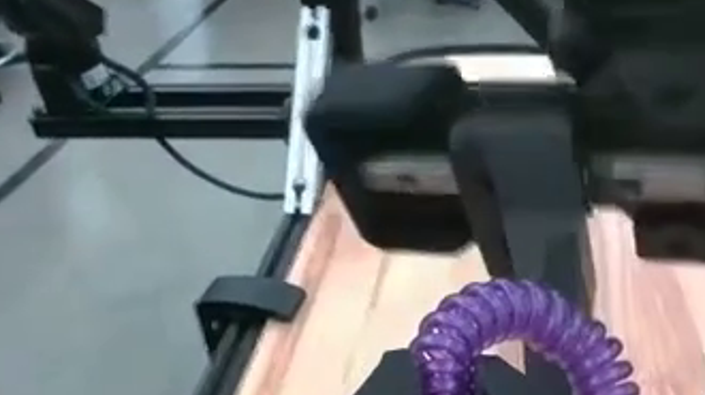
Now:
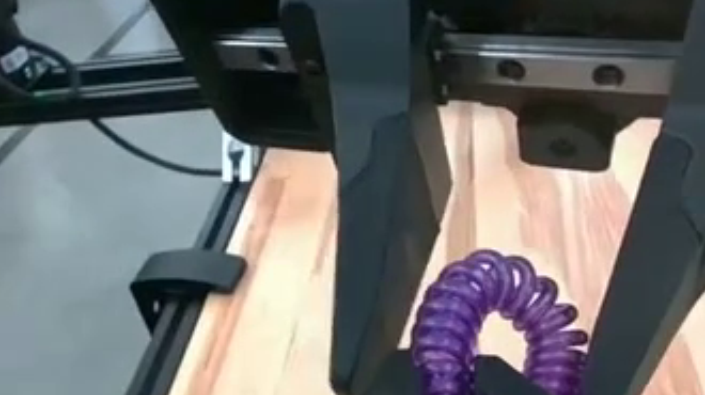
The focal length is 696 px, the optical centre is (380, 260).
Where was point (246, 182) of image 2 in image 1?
[307, 215]
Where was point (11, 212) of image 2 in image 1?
[54, 208]
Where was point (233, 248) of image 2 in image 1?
[293, 278]
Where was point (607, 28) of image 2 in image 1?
[688, 148]
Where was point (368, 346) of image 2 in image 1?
moved
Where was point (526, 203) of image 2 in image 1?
hidden
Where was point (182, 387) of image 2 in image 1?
out of view
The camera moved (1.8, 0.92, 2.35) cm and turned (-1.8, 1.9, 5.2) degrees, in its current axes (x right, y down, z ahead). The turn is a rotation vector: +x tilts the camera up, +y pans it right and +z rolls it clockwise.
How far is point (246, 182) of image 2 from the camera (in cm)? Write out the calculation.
Match in image 1: (307, 215)
Lens distortion: small
Corrected for the turn = (307, 215) rotated by (1.8, -1.9, -5.2) degrees = (279, 201)
Disparity in x = 279 - 246 = 33 px
Pixels from centre = 279 - 380 = -101 px
Depth = (focal length · move right - pixels from centre · move ahead) / disparity = (696 · 1.8 - (-101) · 2.35) / 33 = (1252.8 - (-237.35)) / 33 = 1490.15 / 33 = 45.2 cm
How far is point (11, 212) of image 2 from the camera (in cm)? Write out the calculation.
Match in image 1: (54, 208)
Lens distortion: small
Corrected for the turn = (54, 208) rotated by (1.8, -1.9, -5.2) degrees = (20, 216)
Disparity in x = 20 - 11 = 9 px, too small to triangulate
Estimated depth ≈ 206.2 cm
